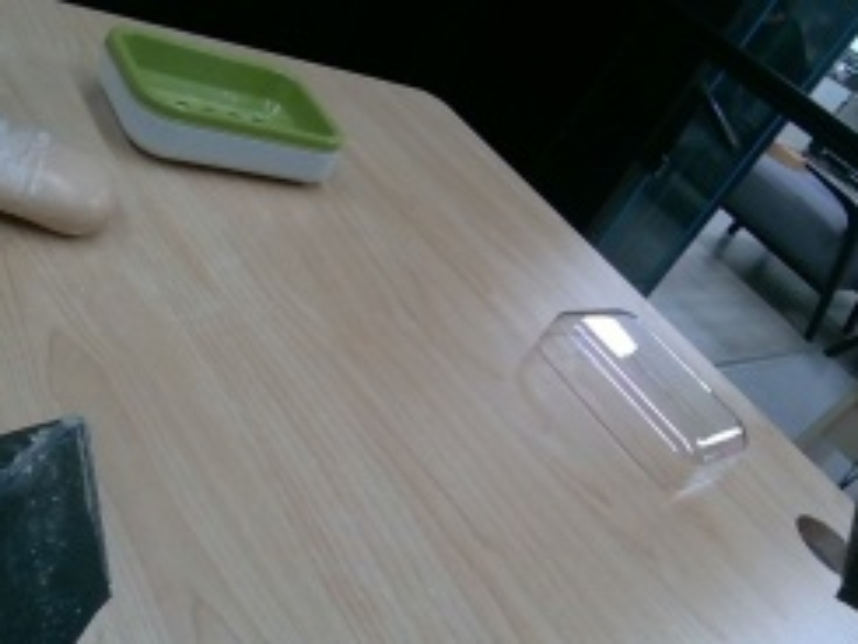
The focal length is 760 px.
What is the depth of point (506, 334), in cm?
46.3
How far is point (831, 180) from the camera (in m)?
2.312
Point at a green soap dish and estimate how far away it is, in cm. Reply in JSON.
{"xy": [218, 127], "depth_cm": 41.7}
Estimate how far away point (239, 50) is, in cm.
59.1
